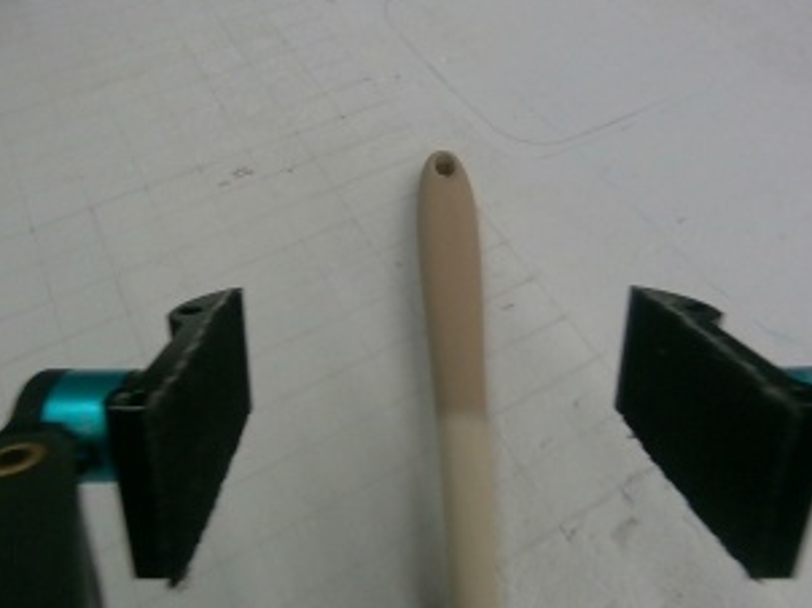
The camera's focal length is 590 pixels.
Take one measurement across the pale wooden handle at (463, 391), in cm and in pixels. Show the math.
Actual span ≈ 1.6 cm
Opposite edges: (436, 393), (485, 390)
Apparent span = √((485 − 436)² + (393 − 390)²) = 49 px
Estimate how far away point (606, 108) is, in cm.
27.9
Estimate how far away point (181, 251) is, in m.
0.232
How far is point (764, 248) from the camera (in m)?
0.234
